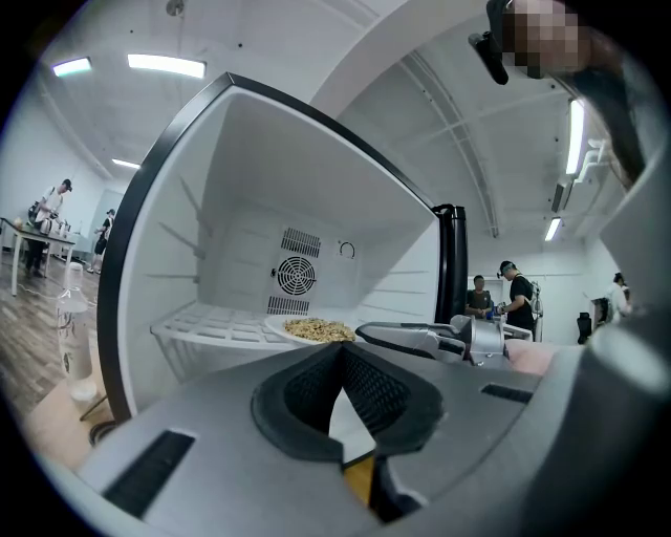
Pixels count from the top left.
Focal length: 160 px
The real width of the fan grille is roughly 80 millimetres.
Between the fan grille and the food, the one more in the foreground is the food.
